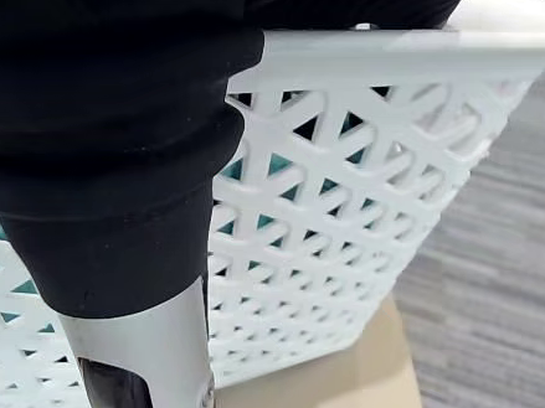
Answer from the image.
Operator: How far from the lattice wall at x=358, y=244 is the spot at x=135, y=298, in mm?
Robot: 108
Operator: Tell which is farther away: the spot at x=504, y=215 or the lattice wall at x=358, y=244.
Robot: spot at x=504, y=215
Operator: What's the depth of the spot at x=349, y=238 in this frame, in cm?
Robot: 15.6
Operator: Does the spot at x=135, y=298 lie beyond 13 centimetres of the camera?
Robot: No.
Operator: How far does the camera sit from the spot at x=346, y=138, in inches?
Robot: 4.5
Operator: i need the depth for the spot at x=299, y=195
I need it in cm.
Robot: 12.5
